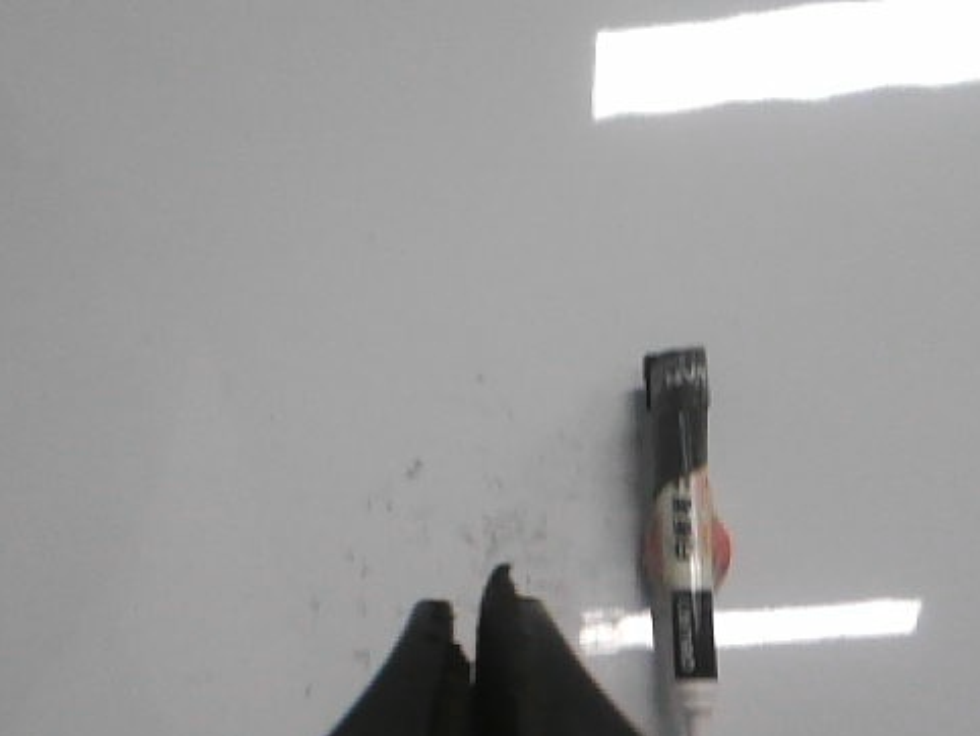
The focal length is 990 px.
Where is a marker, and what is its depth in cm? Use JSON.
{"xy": [682, 560], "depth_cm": 32.6}
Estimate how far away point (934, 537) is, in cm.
35.1
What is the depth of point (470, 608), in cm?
35.0
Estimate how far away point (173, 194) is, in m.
0.389
